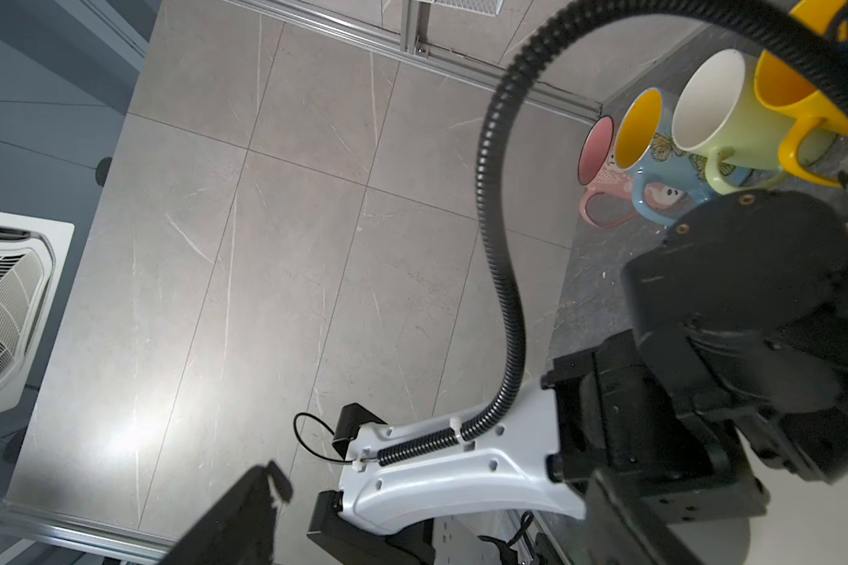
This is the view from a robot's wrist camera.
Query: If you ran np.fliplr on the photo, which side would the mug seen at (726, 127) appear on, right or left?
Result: left
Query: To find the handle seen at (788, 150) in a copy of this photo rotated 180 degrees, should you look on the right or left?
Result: left
